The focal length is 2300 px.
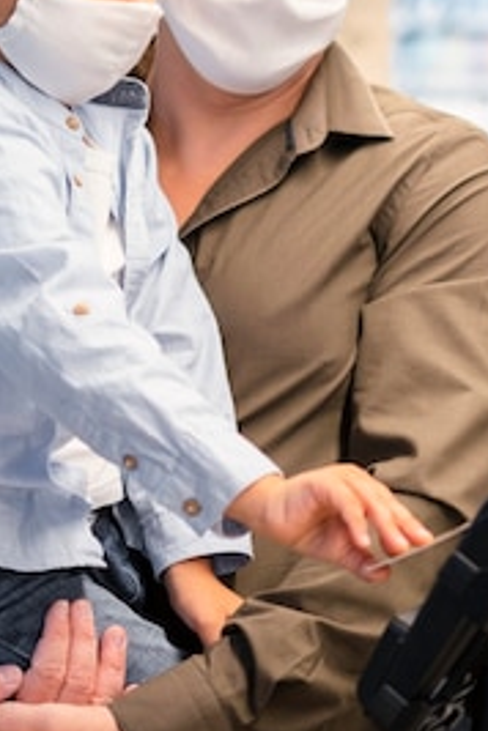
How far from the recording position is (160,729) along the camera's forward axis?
1.62 metres

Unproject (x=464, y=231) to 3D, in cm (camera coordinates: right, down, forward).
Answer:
(17, -10, 180)

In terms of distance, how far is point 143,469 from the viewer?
59.4 inches

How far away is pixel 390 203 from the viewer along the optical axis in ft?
6.01

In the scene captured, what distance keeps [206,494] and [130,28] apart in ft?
1.26

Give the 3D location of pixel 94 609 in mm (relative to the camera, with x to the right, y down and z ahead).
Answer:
(-111, 181, 1711)

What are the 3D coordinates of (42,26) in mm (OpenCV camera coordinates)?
(-145, -245, 1660)

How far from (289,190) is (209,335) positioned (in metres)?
0.19

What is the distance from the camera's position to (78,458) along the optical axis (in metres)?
1.69

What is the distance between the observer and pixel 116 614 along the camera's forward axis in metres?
1.72

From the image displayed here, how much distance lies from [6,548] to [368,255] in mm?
389

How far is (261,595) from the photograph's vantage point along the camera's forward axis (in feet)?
5.66

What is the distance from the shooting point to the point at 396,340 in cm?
174

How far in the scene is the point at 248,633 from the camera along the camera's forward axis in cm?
165

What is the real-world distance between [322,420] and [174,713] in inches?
11.4

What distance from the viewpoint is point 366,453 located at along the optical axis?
174 cm

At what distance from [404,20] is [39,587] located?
36.1 feet

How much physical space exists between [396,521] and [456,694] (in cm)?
11
